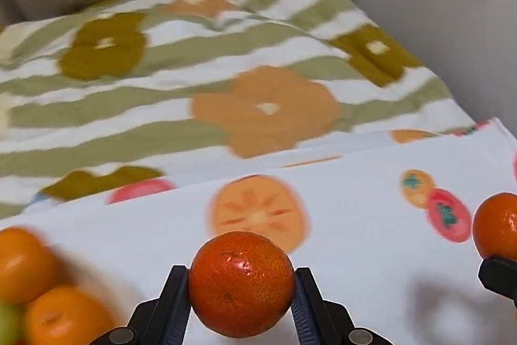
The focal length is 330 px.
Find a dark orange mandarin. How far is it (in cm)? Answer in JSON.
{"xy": [242, 276], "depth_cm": 10.3}
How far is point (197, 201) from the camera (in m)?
0.29
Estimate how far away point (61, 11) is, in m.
0.84
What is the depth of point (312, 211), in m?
0.28
